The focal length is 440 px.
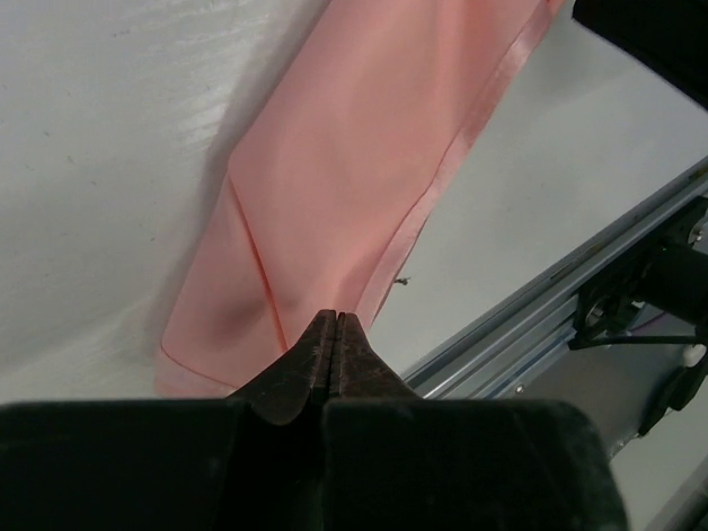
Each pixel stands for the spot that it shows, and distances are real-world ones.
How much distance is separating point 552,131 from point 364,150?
0.149 m

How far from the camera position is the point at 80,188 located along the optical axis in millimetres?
132

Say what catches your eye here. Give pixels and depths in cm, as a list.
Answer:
- napkin [352,151]: 16.3 cm

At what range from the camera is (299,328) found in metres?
0.184

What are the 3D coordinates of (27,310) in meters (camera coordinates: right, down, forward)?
(-0.104, 0.014, 0.139)

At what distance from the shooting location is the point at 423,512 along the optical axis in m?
0.029

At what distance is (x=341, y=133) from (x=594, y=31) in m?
0.111

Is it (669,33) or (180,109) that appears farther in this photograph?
(669,33)

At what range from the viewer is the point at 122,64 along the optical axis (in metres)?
0.125

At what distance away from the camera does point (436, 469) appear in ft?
0.100

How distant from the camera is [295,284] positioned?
0.572ft

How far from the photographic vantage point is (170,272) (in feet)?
0.527

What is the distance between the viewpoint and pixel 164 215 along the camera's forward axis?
0.492 feet

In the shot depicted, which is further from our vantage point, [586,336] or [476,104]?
[586,336]

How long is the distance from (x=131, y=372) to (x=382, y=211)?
0.119 meters

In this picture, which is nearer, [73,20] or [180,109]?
[73,20]

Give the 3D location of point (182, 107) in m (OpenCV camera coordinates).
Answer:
(-0.054, -0.050, 0.139)

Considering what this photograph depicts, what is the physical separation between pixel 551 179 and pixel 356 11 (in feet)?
0.609
